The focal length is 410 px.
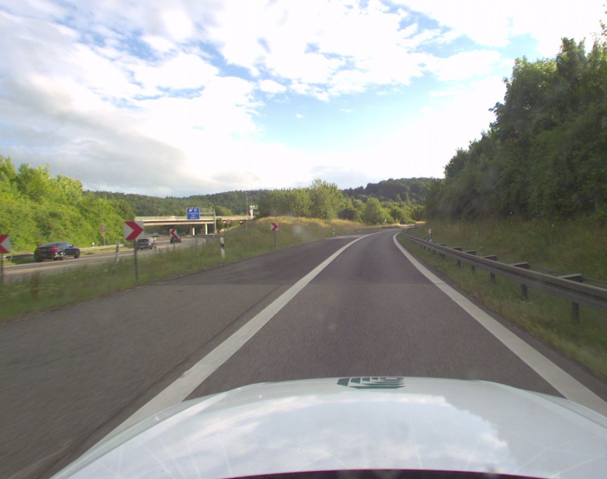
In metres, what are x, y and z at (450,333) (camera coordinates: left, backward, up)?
(-2.07, -5.45, -1.30)

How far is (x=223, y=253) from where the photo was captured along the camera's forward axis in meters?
18.4

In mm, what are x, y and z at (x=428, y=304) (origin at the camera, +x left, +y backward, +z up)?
(-2388, -7372, -1209)

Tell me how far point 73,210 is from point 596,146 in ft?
251

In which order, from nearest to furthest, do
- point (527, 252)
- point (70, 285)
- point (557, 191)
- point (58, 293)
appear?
point (58, 293) → point (70, 285) → point (527, 252) → point (557, 191)

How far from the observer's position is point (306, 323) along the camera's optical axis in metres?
6.42

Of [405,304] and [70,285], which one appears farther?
[70,285]

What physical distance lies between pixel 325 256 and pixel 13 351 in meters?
15.0

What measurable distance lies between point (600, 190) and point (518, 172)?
593 centimetres

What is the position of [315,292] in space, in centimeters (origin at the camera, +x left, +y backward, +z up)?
(-36, -931, -118)

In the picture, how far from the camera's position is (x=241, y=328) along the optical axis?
6.30m

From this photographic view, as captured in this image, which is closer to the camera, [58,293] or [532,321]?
[532,321]

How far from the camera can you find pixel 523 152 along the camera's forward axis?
20.7 metres

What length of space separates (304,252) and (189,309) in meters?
15.2

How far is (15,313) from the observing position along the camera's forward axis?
798 cm

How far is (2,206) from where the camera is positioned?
160ft

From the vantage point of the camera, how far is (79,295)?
9654 millimetres

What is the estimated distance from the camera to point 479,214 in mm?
28761

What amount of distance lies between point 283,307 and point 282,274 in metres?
5.12

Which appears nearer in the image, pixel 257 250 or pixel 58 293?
pixel 58 293

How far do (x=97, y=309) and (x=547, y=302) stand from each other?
26.9 feet

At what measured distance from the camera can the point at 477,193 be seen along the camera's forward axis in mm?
30030

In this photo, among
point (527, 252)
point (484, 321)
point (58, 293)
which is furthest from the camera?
point (527, 252)
